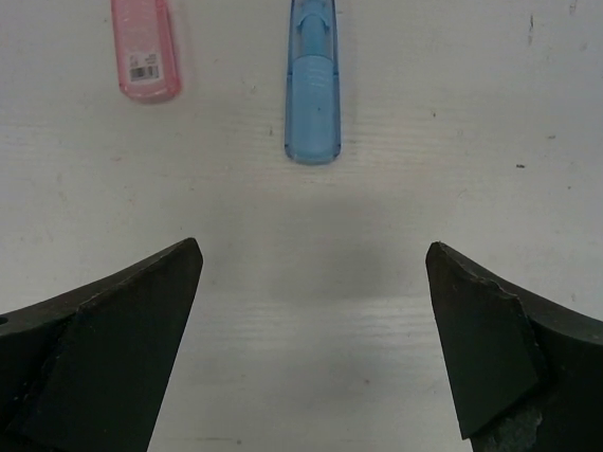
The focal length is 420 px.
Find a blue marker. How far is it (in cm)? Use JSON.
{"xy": [311, 74], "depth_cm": 19.3}
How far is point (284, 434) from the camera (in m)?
0.212
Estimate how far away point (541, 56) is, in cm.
20.8
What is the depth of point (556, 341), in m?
0.068
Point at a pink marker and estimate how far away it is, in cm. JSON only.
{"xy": [140, 25], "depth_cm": 19.0}
